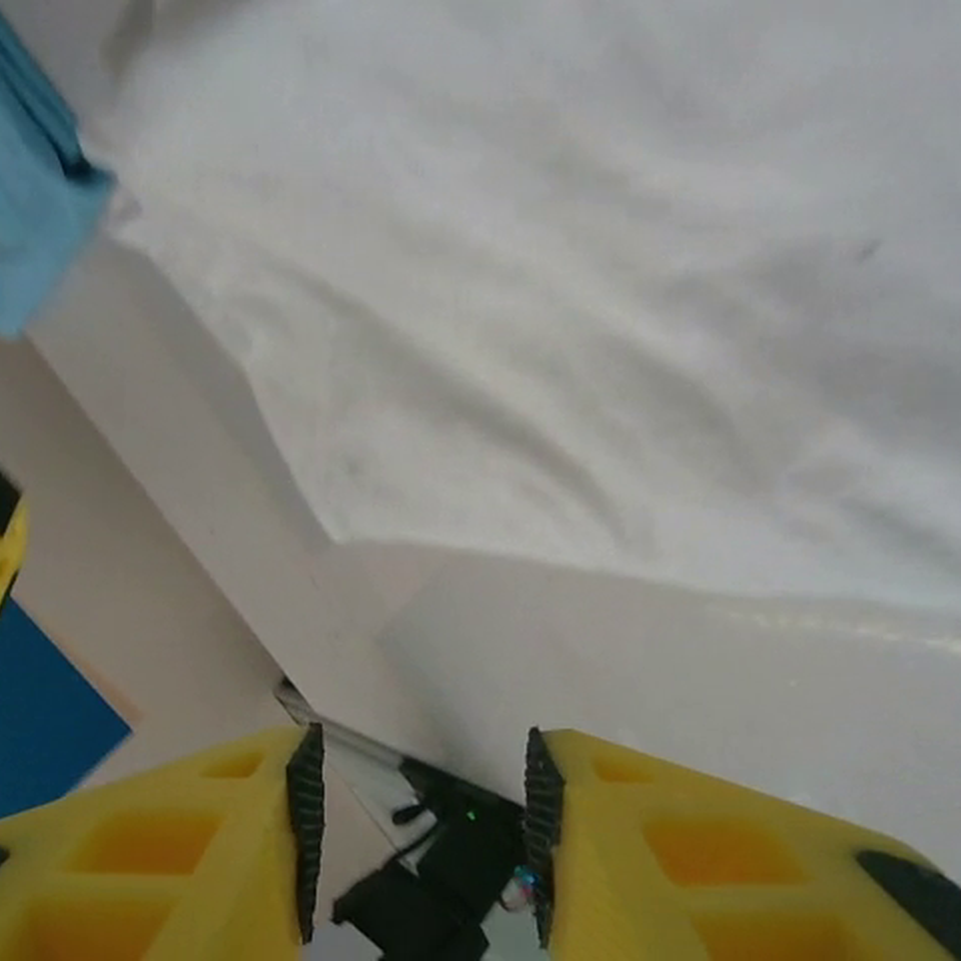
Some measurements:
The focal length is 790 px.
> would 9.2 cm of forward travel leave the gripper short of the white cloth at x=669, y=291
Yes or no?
yes
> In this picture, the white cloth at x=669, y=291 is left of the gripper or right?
right
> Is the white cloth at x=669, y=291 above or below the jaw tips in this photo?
above
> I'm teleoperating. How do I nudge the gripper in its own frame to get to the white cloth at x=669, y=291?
right by 6.4 cm; up by 2.4 cm; forward by 13.9 cm
